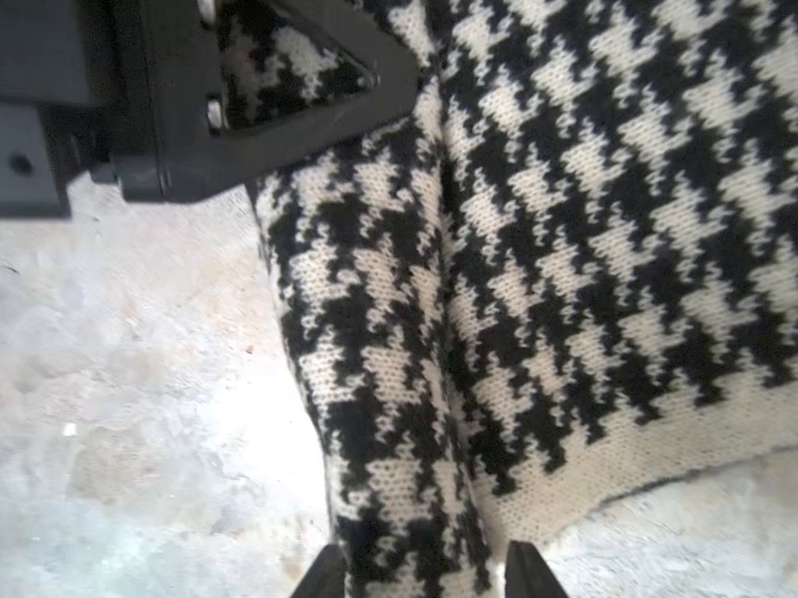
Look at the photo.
The remaining forward travel before the fingers are even with the fabric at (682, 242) is 7.5 cm.
I need to move sideways to line up with the fabric, and the move is 8.5 cm right.
